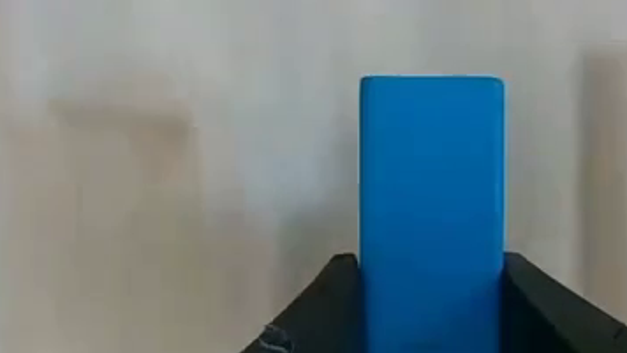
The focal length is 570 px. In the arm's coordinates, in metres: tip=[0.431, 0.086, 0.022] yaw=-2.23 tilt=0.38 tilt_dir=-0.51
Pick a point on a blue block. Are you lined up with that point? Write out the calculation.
Blue block: pixel (428, 209)
Spot straight below the gripper: (437, 283)
Error right in the image: about -0.002 m
Error up in the image: about 0.015 m
Image right, in the arm's axes = (cos(yaw), sin(yaw)) = (cos(-2.23), sin(-2.23)) = (-0.612, -0.790)
Image up, in the arm's axes = (-sin(yaw), cos(yaw)) = (0.790, -0.612)
Move = error right * image right + error up * image up = -0.002 * (-0.612, -0.790) + 0.015 * (0.790, -0.612) = (0.013, -0.008) m
Goal = tip + move = (0.431, 0.086) + (0.013, -0.008) = (0.444, 0.078) m
Length of the move = sqrt(0.013^2 + (-0.008)^2) = 0.015 m
Lined up (within 0.02 m)? 0.015 < 0.02, so yes
